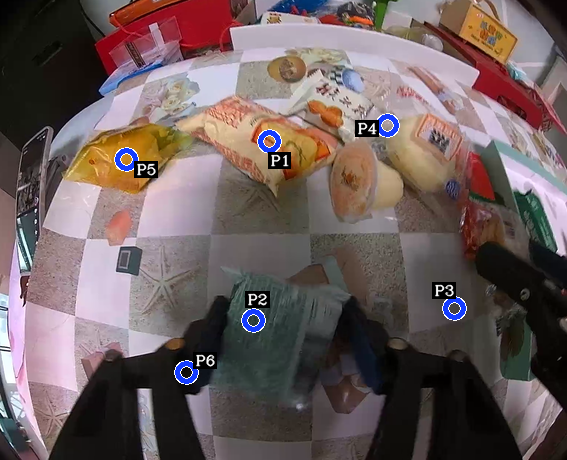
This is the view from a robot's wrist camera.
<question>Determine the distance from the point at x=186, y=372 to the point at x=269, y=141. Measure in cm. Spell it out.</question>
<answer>Twelve centimetres</answer>
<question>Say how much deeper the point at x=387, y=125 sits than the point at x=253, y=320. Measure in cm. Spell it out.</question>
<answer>Four centimetres</answer>
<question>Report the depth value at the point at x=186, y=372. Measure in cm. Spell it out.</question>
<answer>Six centimetres</answer>
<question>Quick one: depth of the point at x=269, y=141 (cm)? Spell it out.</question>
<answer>Thirteen centimetres</answer>
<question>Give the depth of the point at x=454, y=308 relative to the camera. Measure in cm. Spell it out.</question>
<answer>Twelve centimetres</answer>
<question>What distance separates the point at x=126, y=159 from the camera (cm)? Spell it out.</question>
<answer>Thirteen centimetres</answer>
